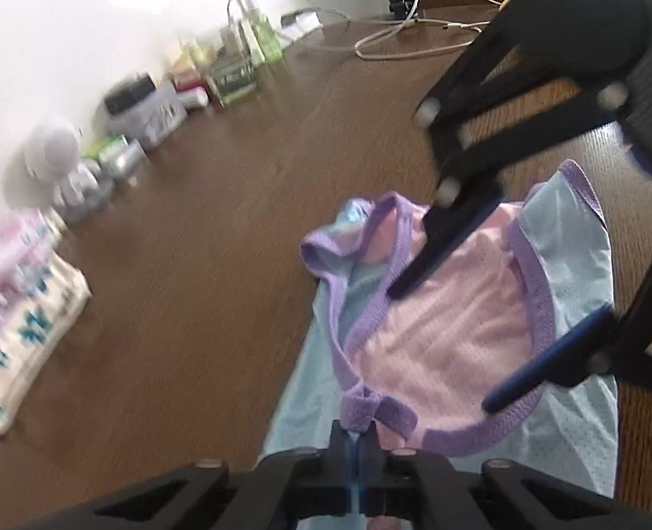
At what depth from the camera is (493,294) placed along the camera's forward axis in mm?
222

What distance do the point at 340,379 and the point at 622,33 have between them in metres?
0.19

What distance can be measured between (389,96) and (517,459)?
39.6 cm

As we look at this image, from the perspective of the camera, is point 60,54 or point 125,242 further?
point 60,54

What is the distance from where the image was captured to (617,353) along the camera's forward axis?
4.51 inches

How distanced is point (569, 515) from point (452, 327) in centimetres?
15.6

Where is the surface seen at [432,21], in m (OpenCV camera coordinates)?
(0.164, -0.401, 0.629)

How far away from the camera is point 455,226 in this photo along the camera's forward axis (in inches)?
5.68

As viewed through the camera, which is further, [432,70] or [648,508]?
[432,70]

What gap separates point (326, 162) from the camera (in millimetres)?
384

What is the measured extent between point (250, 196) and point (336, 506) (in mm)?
317

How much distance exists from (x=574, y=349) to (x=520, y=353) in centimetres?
7.1

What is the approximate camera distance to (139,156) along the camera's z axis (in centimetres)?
57.5

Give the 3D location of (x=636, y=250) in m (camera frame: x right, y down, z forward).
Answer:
(0.181, -0.015, 0.215)

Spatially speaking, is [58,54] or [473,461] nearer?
[473,461]

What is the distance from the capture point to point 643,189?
24.8 centimetres

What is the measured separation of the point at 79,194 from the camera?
517 millimetres

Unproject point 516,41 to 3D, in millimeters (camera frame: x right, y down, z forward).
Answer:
(57, -72, 117)

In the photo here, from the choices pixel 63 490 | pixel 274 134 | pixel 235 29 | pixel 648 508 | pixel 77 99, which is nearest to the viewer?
pixel 648 508

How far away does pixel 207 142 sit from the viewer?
20.54 inches

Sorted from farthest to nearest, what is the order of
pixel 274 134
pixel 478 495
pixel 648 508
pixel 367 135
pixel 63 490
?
pixel 274 134
pixel 367 135
pixel 63 490
pixel 648 508
pixel 478 495

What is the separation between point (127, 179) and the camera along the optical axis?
21.21 inches

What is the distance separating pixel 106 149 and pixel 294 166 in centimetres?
32.8
